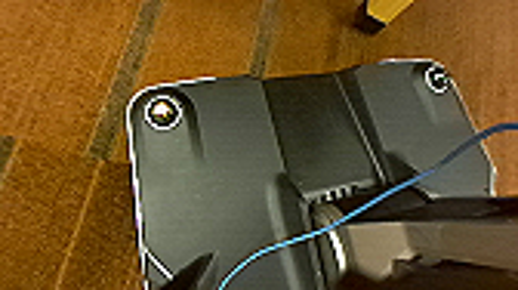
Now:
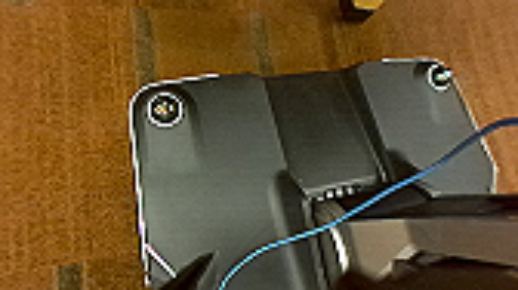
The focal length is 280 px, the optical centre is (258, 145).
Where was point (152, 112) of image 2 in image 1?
moved
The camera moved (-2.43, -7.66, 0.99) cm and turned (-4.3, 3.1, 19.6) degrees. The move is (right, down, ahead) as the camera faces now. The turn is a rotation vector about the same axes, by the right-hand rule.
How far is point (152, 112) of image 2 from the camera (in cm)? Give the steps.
In image 1: it moved, so can't triangulate
Depth by eye ≈ 43.1 cm
